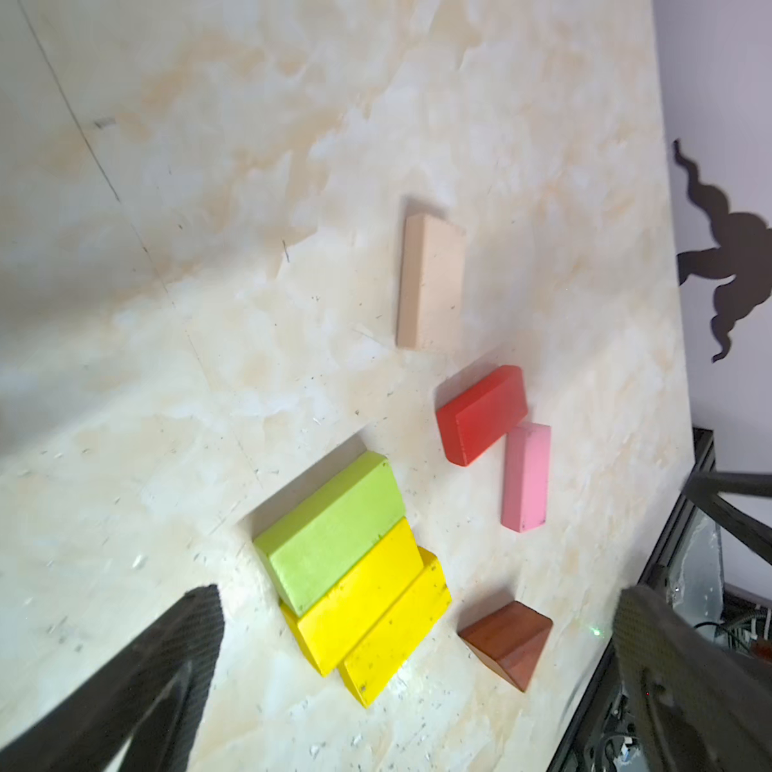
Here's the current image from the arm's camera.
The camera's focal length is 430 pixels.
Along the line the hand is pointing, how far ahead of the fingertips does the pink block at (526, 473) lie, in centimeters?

15.1cm more.

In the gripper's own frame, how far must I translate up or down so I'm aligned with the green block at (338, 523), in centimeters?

Move 4.2cm down.

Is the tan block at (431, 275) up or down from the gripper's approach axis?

Move the gripper up.

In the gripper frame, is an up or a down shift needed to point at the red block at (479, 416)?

It's down.

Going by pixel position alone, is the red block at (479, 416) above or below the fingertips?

In the photo, the red block at (479, 416) is above the fingertips.

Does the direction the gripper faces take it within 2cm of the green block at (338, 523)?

no

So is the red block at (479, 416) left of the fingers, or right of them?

Right.

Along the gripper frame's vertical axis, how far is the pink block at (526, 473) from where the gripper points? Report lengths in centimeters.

It's 8.7cm down in the gripper's frame.

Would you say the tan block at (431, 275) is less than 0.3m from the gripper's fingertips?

yes

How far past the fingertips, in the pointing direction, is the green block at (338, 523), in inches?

2.6in along the approach axis.

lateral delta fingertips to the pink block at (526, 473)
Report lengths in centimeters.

It comes to 7.1cm to the right.

